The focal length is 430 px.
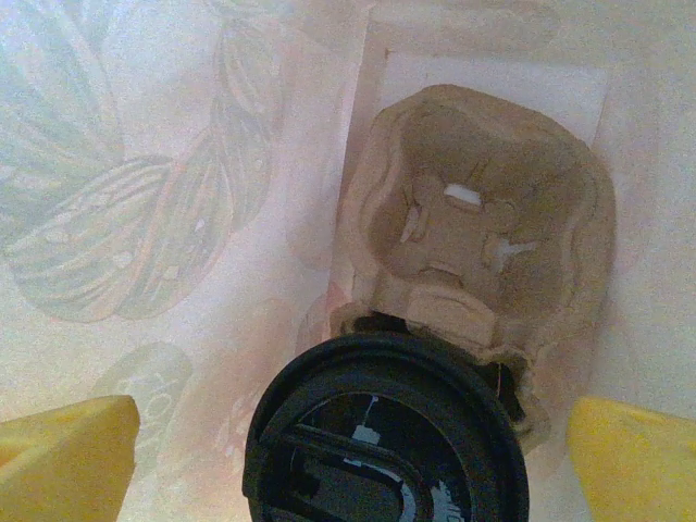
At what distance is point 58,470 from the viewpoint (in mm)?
70

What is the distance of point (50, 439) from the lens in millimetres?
70

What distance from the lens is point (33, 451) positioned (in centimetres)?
6.7

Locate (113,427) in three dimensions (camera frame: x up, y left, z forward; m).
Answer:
(-0.034, 0.048, 0.085)

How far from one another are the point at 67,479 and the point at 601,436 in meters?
0.097

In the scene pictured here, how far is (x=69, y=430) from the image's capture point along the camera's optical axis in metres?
0.074

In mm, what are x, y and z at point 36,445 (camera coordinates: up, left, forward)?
(-31, 52, 69)

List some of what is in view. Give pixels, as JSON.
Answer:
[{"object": "brown pulp carrier", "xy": [489, 208]}]

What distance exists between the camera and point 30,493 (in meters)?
0.064

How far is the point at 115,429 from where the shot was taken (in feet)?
0.279

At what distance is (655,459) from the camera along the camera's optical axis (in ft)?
0.223

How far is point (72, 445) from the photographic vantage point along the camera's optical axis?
0.073 m
